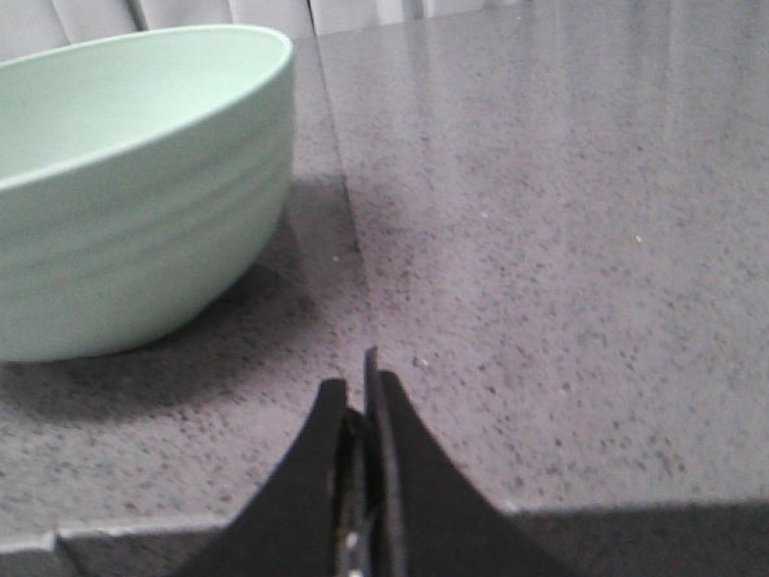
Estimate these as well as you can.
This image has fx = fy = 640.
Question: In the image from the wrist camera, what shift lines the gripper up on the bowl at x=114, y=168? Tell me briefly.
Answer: About 69 millimetres to the left and 29 millimetres up.

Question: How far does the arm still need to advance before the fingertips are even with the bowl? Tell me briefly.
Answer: Around 78 millimetres to go.

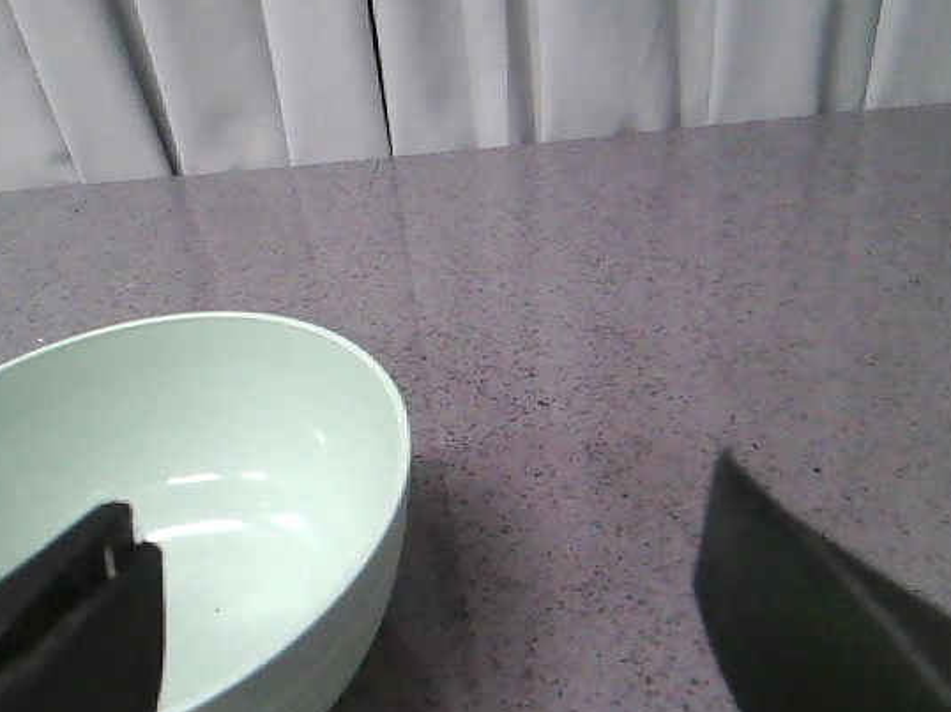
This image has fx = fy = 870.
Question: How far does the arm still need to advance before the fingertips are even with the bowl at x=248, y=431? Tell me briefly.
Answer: Around 229 millimetres to go.

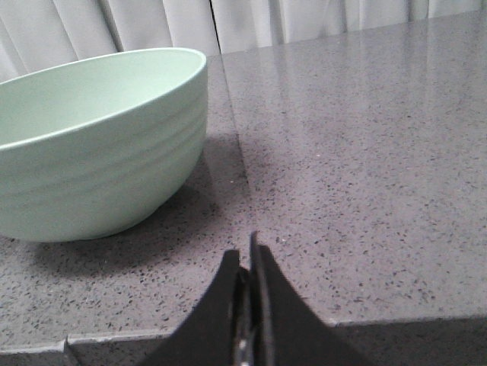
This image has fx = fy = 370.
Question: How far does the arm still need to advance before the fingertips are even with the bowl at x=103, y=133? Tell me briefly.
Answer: Around 81 millimetres to go.

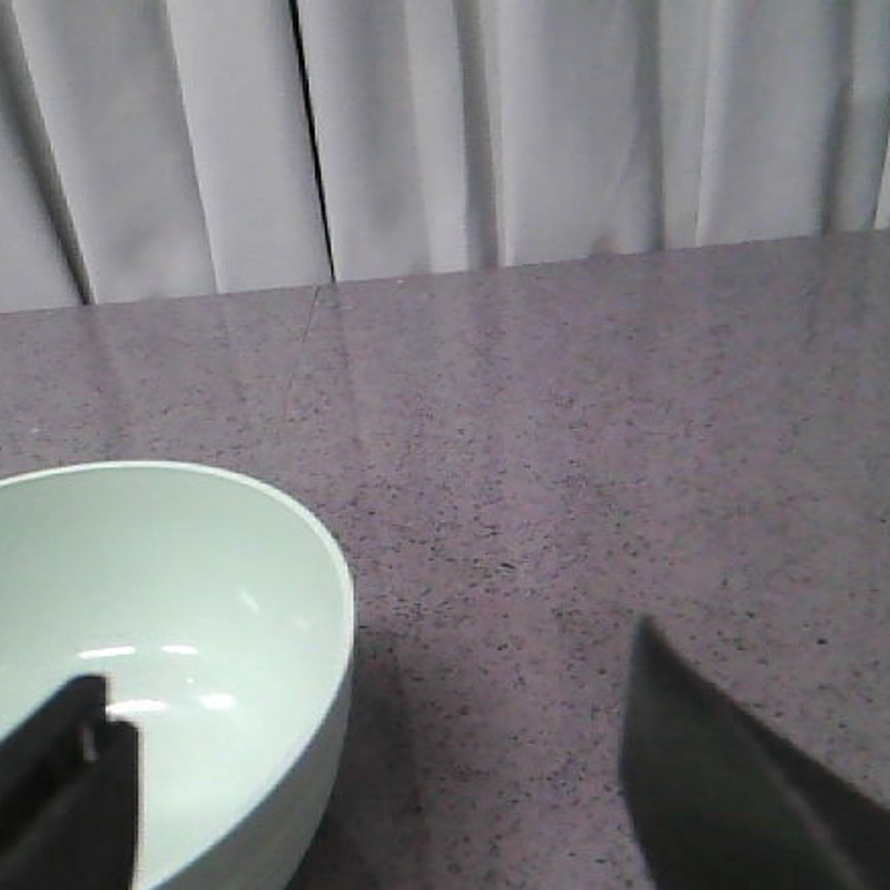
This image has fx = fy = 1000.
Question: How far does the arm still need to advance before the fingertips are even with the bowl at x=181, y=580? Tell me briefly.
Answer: Around 225 millimetres to go.

